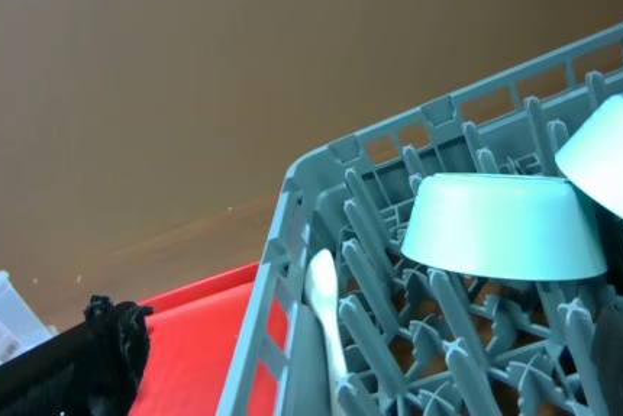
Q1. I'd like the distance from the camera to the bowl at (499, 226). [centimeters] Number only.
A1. 24.0

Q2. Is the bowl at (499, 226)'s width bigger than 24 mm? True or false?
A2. True

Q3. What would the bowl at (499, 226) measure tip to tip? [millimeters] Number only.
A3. 101

